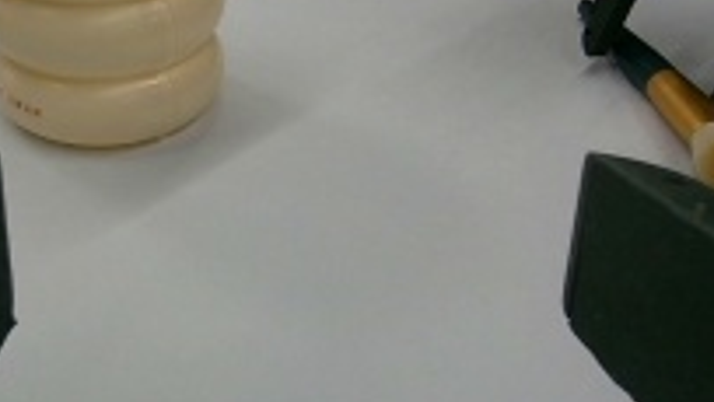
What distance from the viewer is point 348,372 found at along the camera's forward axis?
9.15 inches

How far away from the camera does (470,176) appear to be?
12.60 inches

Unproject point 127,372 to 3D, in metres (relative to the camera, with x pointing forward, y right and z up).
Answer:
(0.219, -0.068, -0.050)

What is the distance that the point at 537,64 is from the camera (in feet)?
1.33

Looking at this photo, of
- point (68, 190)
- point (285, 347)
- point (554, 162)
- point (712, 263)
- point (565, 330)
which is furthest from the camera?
point (554, 162)

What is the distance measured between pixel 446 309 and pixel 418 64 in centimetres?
17.0

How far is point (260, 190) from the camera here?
0.30 meters

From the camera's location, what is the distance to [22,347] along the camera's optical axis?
0.22m

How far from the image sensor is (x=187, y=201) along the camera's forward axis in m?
0.28

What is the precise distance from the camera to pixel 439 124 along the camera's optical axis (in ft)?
1.15

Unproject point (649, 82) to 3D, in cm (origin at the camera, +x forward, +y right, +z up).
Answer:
(37.5, 13.3, 5.6)

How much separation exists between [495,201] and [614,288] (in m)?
0.21

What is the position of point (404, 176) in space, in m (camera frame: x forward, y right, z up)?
(0.314, 0.018, 0.010)

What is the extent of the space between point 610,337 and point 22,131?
274mm

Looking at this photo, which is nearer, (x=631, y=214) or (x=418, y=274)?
(x=631, y=214)

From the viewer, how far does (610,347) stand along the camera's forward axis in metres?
0.10

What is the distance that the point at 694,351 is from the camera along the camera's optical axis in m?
0.09

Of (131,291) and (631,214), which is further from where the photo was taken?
(131,291)

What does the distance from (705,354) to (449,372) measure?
0.16 m

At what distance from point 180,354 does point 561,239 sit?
14.8 centimetres

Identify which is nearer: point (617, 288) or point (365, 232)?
point (617, 288)

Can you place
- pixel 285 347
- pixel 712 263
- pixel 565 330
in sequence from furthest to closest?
pixel 565 330, pixel 285 347, pixel 712 263

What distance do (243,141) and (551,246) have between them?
0.13 metres
